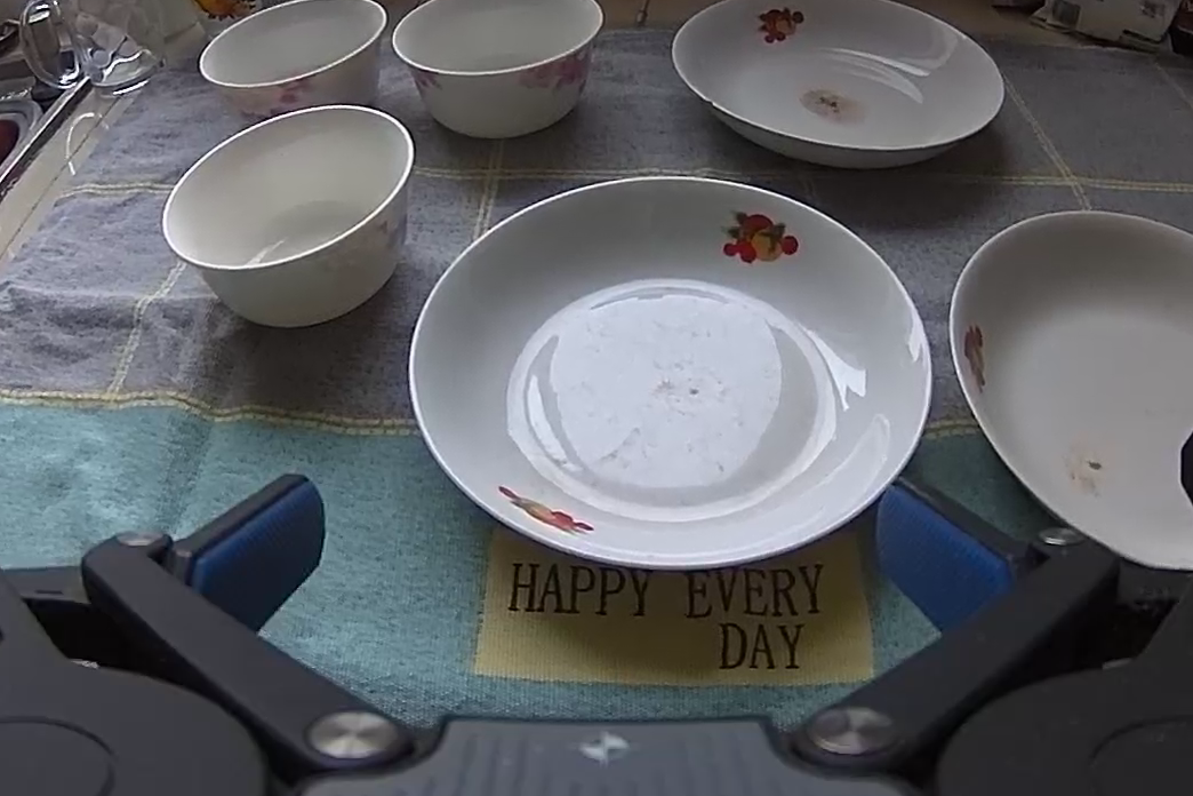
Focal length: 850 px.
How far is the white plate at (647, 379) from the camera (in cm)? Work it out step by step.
True size ≈ 17.6 cm
Edges: (410, 372), (930, 372)
Size in pixels = 930 − 410 = 520 px
Distance = focal length × true size ÷ size in pixels = 850 × 17.6 ÷ 520 = 28.8 cm
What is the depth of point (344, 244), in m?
0.297
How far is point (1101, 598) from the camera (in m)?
0.079
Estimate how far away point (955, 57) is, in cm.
44.6
